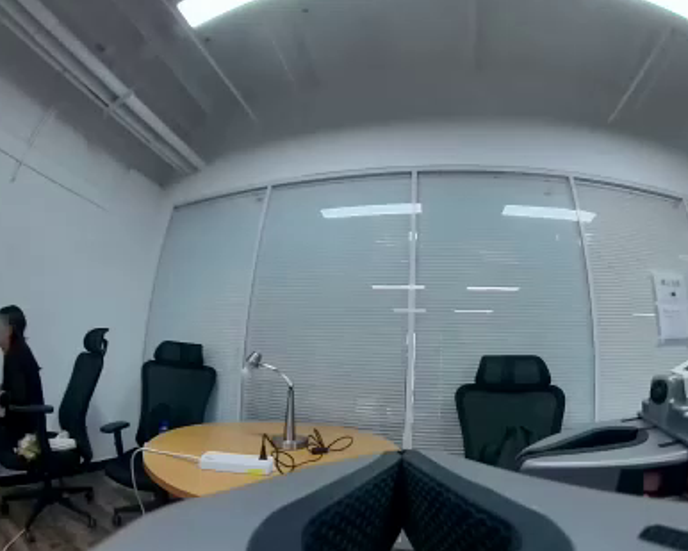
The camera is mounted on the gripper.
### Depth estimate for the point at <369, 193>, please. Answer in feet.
6.0 ft.

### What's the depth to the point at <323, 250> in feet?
5.9 ft.

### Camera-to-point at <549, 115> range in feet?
5.4 ft.

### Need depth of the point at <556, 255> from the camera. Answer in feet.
4.3 ft.

